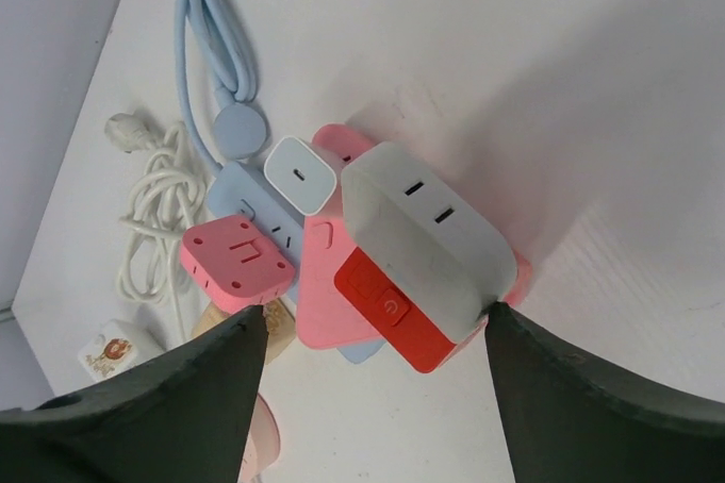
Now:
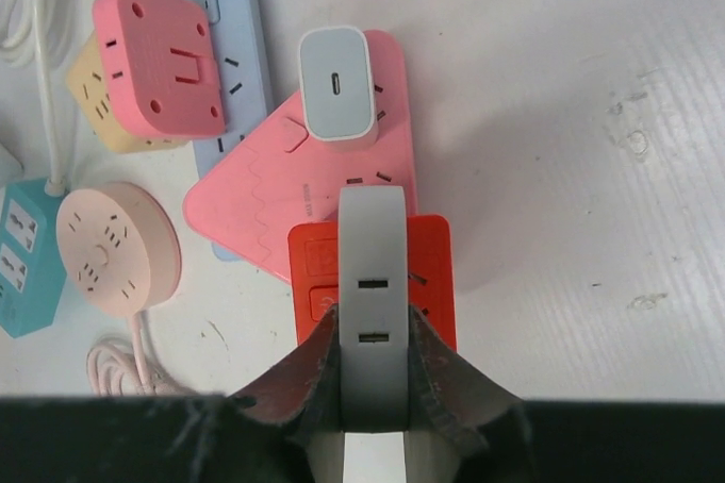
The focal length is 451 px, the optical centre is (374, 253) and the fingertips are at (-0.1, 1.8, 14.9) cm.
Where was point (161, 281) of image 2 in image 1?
[266, 454]
